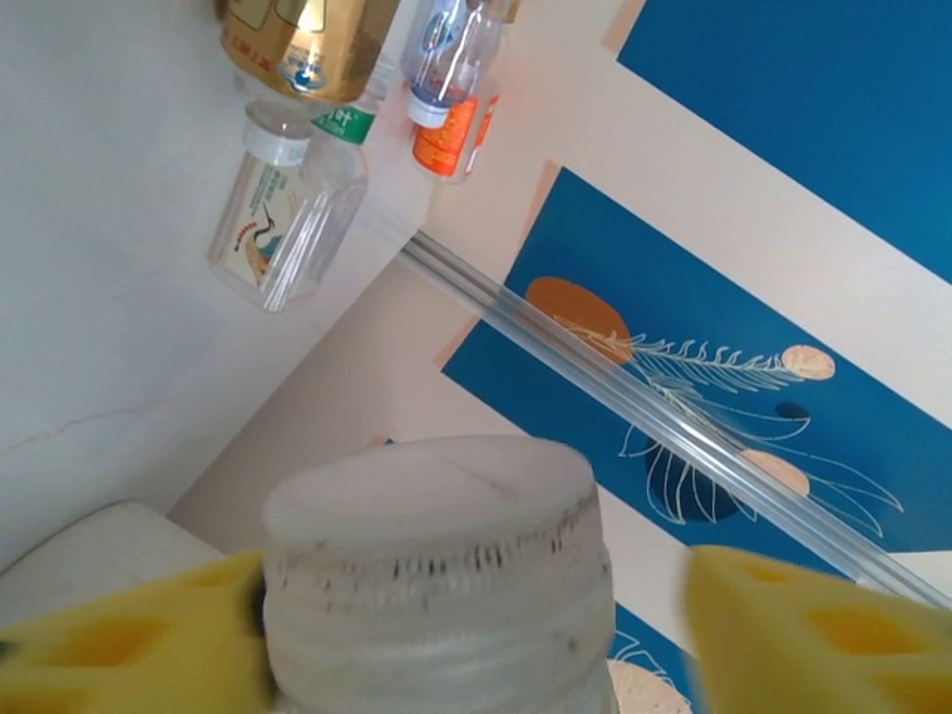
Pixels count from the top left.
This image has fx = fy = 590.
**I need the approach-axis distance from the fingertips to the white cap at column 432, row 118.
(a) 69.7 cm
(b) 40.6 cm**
(b) 40.6 cm

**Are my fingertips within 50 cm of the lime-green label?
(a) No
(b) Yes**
(b) Yes

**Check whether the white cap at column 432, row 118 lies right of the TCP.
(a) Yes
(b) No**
(b) No

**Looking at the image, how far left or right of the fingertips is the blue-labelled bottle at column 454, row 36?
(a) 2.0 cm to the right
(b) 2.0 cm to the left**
(b) 2.0 cm to the left

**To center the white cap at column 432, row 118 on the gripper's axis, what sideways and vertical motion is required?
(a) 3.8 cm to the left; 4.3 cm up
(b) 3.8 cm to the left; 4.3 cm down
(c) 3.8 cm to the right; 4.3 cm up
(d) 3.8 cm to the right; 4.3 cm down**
(a) 3.8 cm to the left; 4.3 cm up

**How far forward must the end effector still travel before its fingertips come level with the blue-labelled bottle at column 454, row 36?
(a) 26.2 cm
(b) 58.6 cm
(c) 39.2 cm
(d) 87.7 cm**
(c) 39.2 cm

